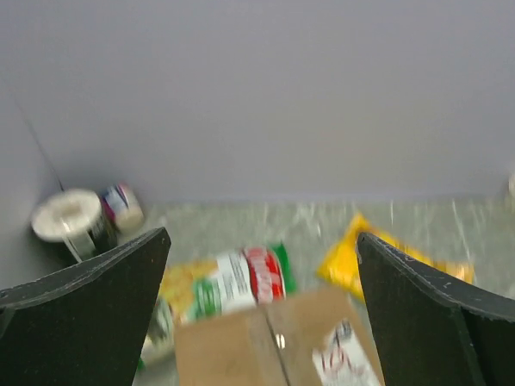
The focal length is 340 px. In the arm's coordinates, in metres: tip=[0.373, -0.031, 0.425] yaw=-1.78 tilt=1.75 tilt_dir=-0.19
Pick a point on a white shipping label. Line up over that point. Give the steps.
White shipping label: at (343, 367)
Where the gripper would land: below the picture
Gap right in the picture ≈ 0.087 m
Gap up in the picture ≈ 0.036 m
Picture right, in the arm's axes = (cos(yaw), sin(yaw)) = (cos(-1.78), sin(-1.78)) = (-0.208, -0.978)
Picture up, in the arm's axes = (-sin(yaw), cos(yaw)) = (0.978, -0.208)
Move = gap right × picture right + gap up × picture up = 0.087 × (-0.208, -0.978) + 0.036 × (0.978, -0.208) = (0.017, -0.093) m
Target = tip + move = (0.373, -0.031) + (0.017, -0.093) = (0.390, -0.124) m
Length of the move = √(0.017² + (-0.093)²) = 0.095 m
Lined up to begin with (within 0.02 m)? 0.095 ≥ 0.02, so no
